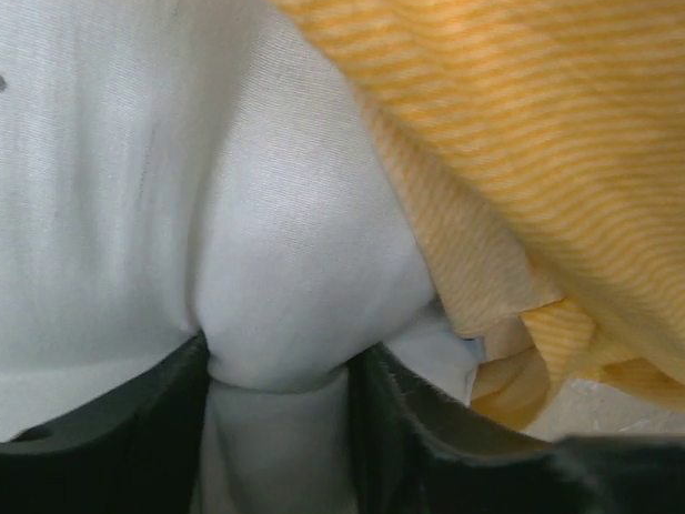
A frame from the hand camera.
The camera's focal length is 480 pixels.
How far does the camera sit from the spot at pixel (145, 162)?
About 10 cm.

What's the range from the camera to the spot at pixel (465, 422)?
About 8 cm.

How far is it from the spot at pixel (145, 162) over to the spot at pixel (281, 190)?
About 3 cm.

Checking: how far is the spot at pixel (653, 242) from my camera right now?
About 10 cm.

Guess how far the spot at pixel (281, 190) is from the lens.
About 10 cm.

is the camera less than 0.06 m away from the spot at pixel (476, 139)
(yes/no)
No.

